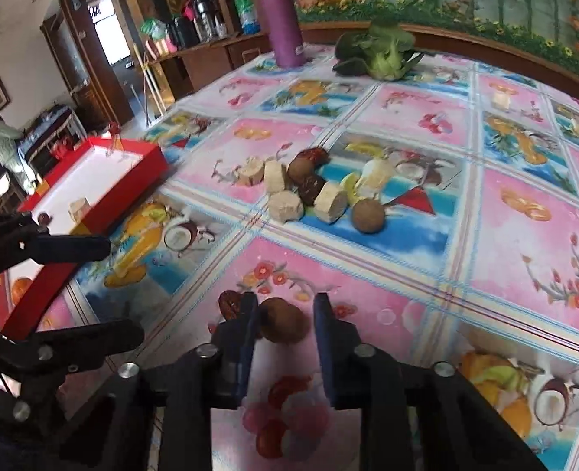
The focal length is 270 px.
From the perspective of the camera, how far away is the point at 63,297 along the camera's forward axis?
0.579ft

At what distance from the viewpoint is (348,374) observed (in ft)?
0.236

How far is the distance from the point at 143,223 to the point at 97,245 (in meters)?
0.095

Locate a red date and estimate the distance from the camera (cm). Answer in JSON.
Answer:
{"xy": [229, 305], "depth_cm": 14.8}

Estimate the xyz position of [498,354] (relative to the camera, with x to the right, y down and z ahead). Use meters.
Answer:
(0.114, 0.066, 0.101)

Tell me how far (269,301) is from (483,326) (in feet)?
0.397

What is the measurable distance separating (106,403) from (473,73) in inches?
22.14

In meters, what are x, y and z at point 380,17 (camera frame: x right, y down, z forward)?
(0.424, -0.994, 0.863)

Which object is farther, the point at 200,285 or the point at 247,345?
the point at 200,285

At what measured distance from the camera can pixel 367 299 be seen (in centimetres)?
14.3

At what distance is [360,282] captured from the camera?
15.0 centimetres

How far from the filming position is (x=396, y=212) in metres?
0.178

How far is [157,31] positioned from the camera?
49.93 inches

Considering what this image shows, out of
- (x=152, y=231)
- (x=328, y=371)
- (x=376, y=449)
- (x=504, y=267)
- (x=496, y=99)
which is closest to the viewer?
(x=376, y=449)

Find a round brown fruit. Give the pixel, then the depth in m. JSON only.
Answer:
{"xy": [282, 320], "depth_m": 0.124}

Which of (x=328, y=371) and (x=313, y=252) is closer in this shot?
(x=328, y=371)

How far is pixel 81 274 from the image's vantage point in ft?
0.630

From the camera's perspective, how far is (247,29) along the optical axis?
3.703 feet

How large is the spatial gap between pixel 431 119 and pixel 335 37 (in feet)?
3.628

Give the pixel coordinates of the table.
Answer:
(518, 240)
